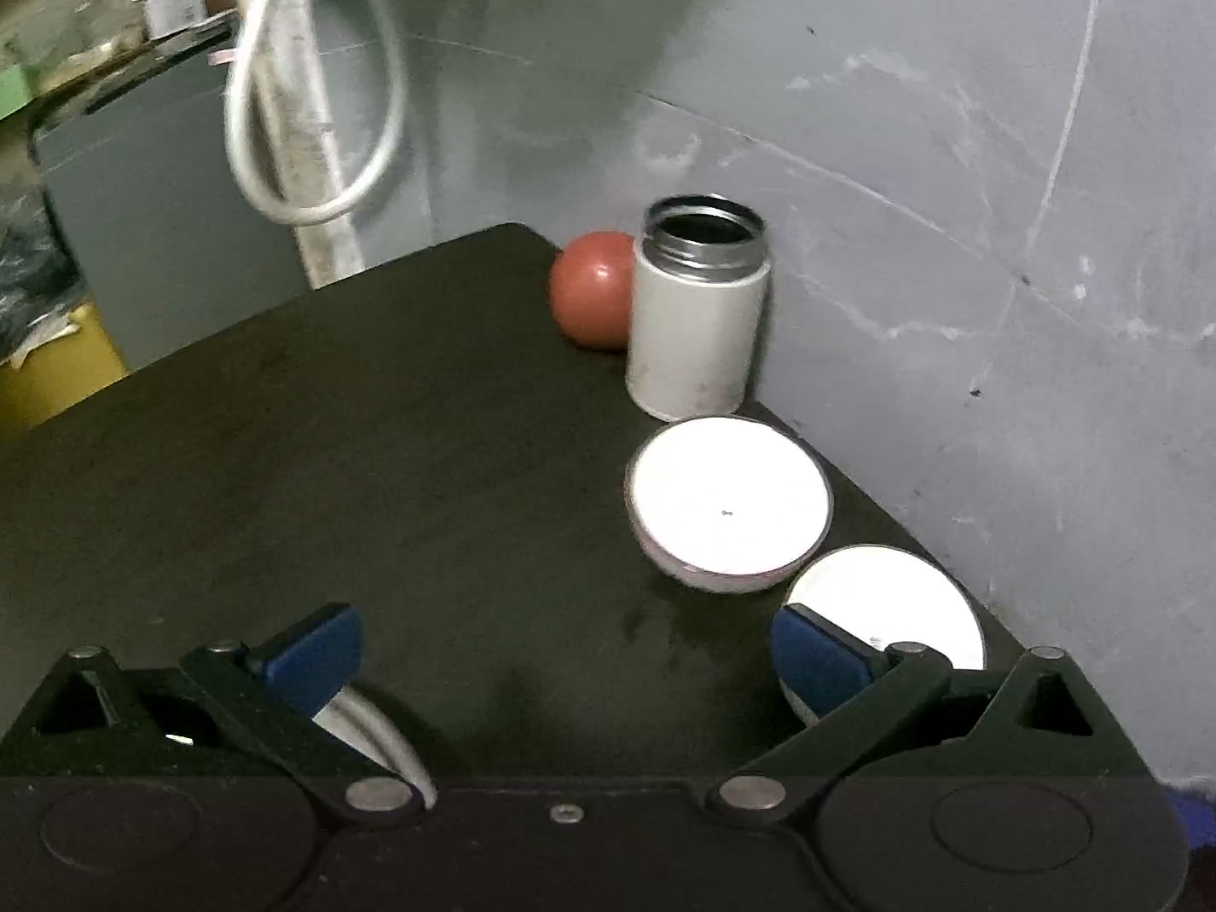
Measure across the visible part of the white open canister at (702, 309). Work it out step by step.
Real size ≈ 6.7 cm
Edge pixels: (632, 304), (763, 314)
Size in the image = √((763 − 632)² + (314 − 304)²) = 131 px
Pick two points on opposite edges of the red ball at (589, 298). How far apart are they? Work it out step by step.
Real size ≈ 6.9 cm
Edge pixels: (586, 348), (594, 232)
Size in the image = √((594 − 586)² + (348 − 232)²) = 116 px
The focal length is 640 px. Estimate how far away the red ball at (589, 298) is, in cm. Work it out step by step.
Depth = focal length × real size / size in the image = 640 × 6.9 / 116 = 38.1 cm
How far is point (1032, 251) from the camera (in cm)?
18.1
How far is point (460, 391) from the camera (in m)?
0.365
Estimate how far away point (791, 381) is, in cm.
33.1
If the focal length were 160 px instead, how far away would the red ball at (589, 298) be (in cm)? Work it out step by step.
Depth = focal length × real size / size in the image = 160 × 6.9 / 116 = 9.5 cm
